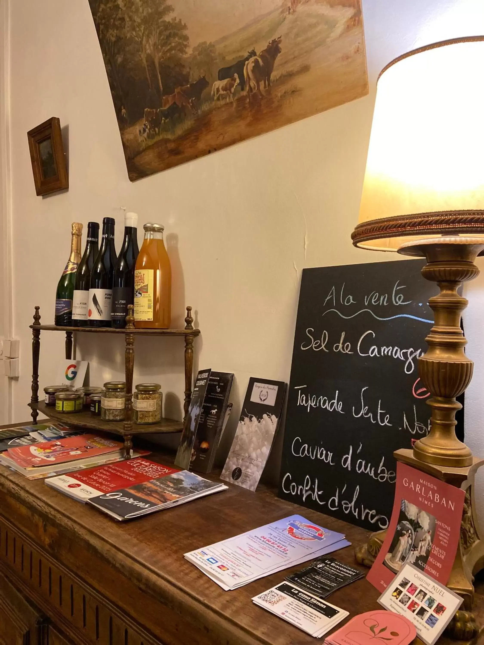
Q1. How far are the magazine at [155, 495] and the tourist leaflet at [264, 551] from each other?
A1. ~25.3 centimetres

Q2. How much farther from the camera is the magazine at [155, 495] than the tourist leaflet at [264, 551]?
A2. ~17.3 centimetres

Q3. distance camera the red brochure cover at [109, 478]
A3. ~125.6 centimetres

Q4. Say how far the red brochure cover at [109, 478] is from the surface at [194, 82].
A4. ~84.1 centimetres

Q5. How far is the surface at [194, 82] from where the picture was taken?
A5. ~147.6 centimetres

